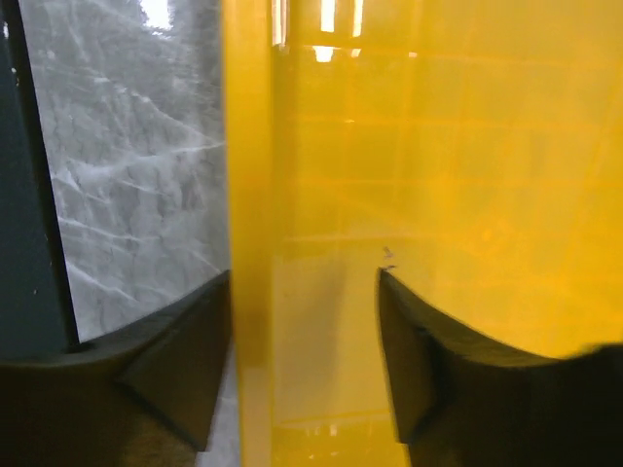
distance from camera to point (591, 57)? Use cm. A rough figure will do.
Approximately 17 centimeters.
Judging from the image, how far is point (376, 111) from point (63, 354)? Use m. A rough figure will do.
About 0.14 meters.
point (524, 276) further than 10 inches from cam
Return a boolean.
False
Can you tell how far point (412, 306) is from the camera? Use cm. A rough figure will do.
Roughly 10 centimeters from the viewpoint.
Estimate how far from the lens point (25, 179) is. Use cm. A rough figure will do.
About 15 centimeters.
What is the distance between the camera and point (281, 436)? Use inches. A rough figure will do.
Roughly 9 inches from the viewpoint.
